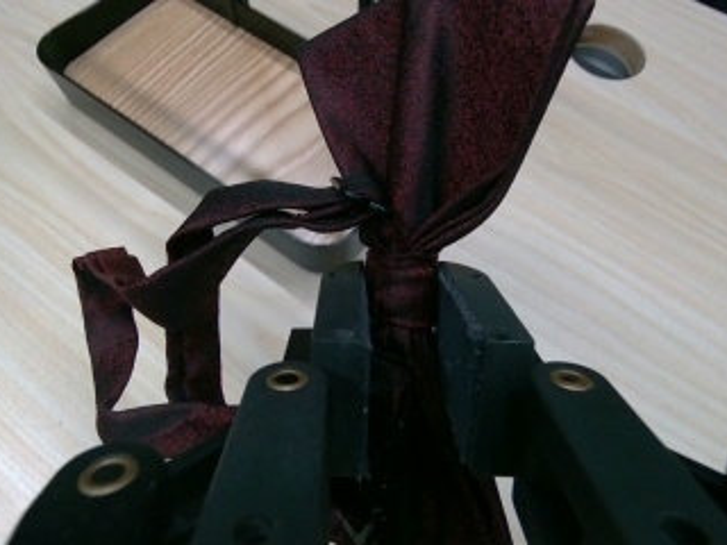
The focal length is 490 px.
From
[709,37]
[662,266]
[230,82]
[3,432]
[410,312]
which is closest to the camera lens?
[410,312]

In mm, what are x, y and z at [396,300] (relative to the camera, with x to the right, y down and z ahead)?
(6, 6, 96)

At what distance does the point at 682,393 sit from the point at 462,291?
0.631 feet

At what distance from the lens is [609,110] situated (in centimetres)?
29.4

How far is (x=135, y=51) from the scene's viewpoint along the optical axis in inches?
11.11

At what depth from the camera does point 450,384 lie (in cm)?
8.7

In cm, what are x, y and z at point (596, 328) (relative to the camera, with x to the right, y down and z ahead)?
(11.1, 2.7, 23.5)

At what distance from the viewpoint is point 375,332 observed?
3.83 inches

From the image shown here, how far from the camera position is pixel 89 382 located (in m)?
0.21

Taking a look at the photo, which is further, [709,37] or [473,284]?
[709,37]

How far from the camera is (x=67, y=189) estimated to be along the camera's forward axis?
25.3cm

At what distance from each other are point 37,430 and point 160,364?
5.5 cm

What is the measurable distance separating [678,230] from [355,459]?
9.97 inches

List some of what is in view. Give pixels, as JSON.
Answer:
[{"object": "dark red bow tie", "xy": [432, 101]}]

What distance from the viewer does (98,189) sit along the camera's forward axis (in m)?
0.25

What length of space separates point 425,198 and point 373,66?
2.8cm

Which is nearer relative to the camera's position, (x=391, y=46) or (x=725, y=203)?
(x=391, y=46)

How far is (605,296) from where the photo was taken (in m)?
0.24
